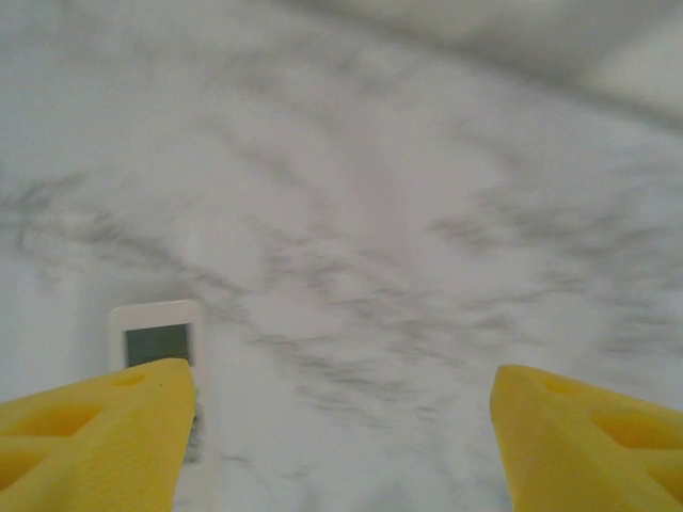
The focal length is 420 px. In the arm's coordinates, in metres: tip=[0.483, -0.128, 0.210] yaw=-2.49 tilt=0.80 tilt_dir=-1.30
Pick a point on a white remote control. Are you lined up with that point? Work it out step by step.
White remote control: at (153, 331)
Where the gripper would land if lowered straight down: (238, 355)
Offset right in the image ≈ -0.054 m
Offset up in the image ≈ 0.015 m
Image right, in the arm's axes = (cos(yaw), sin(yaw)) = (cos(-2.49), sin(-2.49)) = (-0.795, -0.606)
Image up, in the arm's axes = (-sin(yaw), cos(yaw)) = (0.606, -0.795)
Move = offset right × image right + offset up × image up = -0.054 × (-0.795, -0.606) + 0.015 × (0.606, -0.795) = (0.052, 0.021) m
Target = tip + move = (0.483, -0.128) + (0.052, 0.021) = (0.535, -0.107) m
Distance to move = √(0.052² + 0.021²) = 0.056 m
Lined up (within 0.02 m)? 0.056 ≥ 0.02, so no
